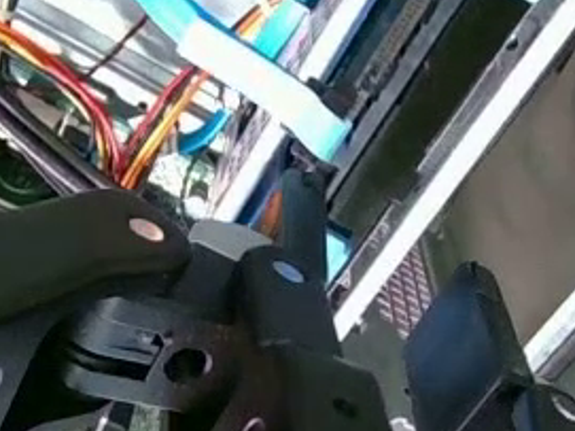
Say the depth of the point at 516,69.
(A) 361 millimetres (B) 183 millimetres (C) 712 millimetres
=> B
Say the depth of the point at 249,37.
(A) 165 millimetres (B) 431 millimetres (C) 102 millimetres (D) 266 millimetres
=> D
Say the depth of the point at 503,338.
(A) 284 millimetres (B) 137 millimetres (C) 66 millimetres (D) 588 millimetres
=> B
